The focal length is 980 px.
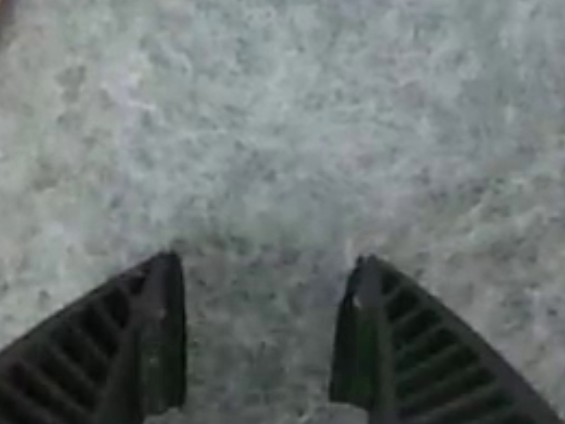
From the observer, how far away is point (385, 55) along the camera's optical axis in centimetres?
13.8

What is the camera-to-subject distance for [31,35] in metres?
0.130

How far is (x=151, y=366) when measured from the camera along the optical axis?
0.113m

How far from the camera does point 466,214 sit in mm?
143

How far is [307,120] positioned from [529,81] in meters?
0.033

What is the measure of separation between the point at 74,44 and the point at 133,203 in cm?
2.3

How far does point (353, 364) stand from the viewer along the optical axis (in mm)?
121

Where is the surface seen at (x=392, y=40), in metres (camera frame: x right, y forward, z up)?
(0.016, 0.138, 0.024)

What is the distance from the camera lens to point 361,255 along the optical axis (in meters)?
0.140

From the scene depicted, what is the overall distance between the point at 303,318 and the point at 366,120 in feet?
0.096

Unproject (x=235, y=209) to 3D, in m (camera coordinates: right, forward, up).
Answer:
(-0.007, 0.136, 0.000)

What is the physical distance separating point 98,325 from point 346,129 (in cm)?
4.7

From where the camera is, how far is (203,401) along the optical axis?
0.138m

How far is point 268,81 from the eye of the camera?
13.6cm

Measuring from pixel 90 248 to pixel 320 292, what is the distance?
3.3cm

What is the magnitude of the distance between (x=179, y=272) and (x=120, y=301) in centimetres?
1.7

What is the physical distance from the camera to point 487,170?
0.468ft

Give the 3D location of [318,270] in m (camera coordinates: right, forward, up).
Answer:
(0.005, 0.139, -0.008)
